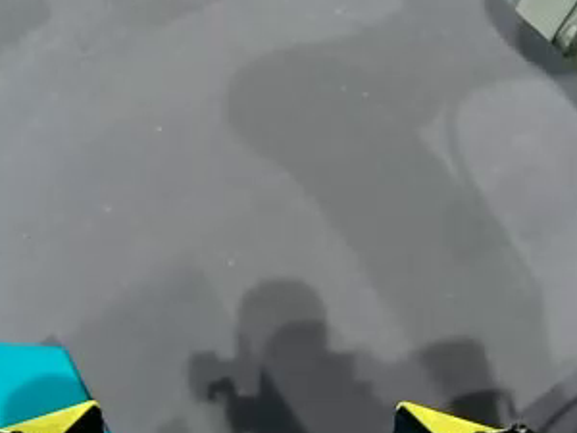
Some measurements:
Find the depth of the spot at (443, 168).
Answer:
352 mm
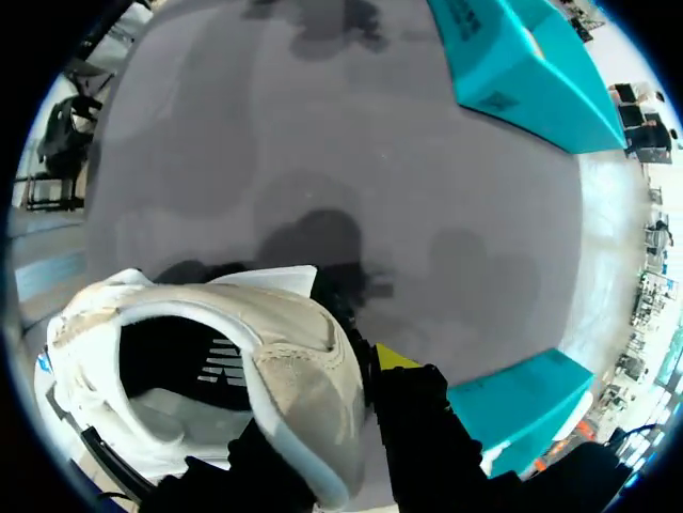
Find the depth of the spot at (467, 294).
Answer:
264 mm
